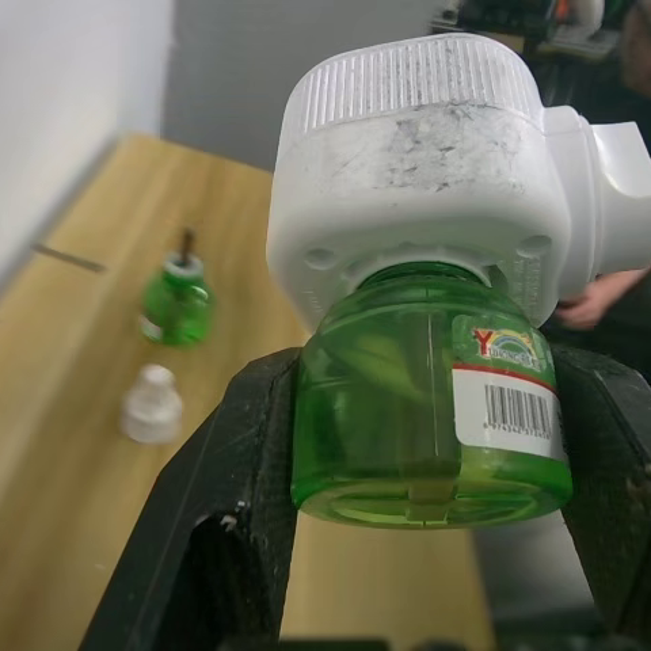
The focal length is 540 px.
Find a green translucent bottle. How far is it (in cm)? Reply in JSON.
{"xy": [429, 417], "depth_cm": 6.5}
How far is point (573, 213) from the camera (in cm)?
9.6
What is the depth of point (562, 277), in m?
0.10
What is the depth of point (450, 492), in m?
0.07
